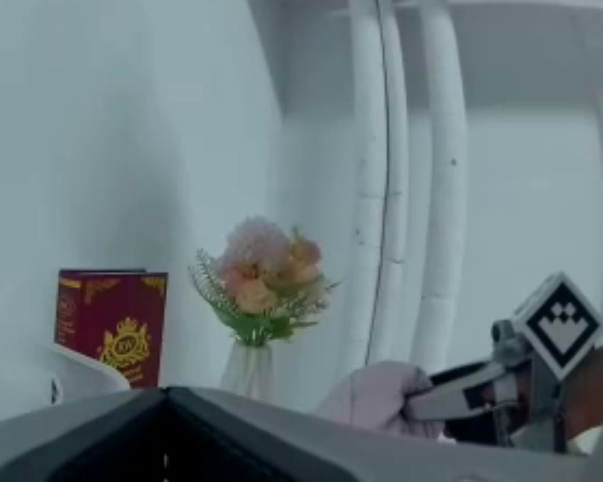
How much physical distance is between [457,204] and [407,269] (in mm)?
220

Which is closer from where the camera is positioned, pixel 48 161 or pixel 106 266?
pixel 48 161

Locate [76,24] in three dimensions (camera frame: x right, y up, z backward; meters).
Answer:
(-0.260, 0.287, -0.300)

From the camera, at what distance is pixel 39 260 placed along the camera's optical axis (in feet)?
0.941

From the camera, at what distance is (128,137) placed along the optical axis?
41.8cm

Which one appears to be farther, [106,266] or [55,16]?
[106,266]

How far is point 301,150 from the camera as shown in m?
1.109

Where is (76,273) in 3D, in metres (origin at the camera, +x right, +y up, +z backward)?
(-0.254, -0.040, -0.312)

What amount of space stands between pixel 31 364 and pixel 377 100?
35.36 inches

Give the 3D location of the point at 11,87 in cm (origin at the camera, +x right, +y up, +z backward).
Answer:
(-28.7, 17.1, -23.0)

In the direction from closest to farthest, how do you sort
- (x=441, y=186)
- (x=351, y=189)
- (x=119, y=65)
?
(x=119, y=65)
(x=441, y=186)
(x=351, y=189)

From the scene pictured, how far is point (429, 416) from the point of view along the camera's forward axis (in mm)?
294

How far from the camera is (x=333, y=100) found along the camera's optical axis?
3.573 feet

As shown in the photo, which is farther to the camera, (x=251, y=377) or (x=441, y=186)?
(x=441, y=186)

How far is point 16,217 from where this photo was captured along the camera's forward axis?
0.252 metres

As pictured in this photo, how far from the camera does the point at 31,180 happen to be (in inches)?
10.54

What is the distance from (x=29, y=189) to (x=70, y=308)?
0.149m

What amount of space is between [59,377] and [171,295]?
0.886 ft

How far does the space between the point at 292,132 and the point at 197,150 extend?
0.570 m

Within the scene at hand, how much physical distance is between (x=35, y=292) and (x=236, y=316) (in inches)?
9.29

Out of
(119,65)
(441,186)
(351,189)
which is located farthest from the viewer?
(351,189)

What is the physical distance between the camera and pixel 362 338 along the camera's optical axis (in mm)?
814

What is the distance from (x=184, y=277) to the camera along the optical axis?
0.594 metres
